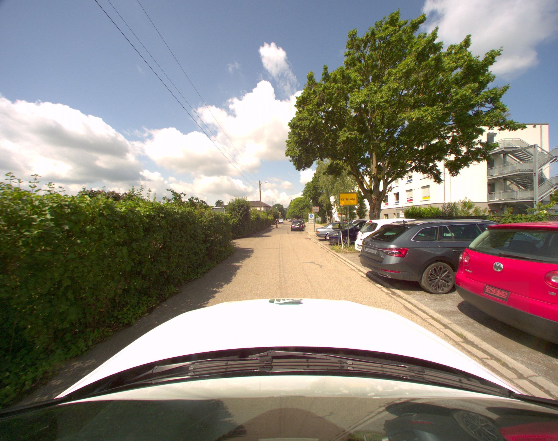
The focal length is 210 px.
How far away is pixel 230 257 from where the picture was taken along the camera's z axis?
28.4 feet

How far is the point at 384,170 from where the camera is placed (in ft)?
29.0

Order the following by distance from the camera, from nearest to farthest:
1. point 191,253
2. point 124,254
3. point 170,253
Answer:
1. point 124,254
2. point 170,253
3. point 191,253

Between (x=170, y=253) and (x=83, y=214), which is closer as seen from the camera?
(x=83, y=214)

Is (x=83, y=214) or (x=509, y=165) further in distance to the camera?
(x=509, y=165)

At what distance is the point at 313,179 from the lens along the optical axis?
50.1 metres

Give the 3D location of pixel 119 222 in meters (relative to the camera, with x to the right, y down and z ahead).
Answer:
(-2.46, 0.05, 3.14)

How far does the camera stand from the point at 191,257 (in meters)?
5.55

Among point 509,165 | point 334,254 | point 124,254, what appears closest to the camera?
point 124,254

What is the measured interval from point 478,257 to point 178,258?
550 cm

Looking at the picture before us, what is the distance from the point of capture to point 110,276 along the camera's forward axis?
3044 millimetres

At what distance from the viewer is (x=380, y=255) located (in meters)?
4.51

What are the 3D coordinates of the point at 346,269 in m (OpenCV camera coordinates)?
(1.98, 1.54, 6.51)

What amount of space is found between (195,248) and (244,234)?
12.8m

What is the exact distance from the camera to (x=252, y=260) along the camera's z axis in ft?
26.3

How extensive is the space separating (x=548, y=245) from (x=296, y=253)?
778 centimetres

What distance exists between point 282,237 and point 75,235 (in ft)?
54.0

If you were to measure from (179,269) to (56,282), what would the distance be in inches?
107

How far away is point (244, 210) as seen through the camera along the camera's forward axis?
18.4 metres

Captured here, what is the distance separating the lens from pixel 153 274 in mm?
4001

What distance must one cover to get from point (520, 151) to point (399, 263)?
31145mm

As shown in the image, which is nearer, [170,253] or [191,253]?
[170,253]

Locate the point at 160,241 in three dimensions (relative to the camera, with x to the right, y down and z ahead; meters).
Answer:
(-2.40, 0.44, 4.09)
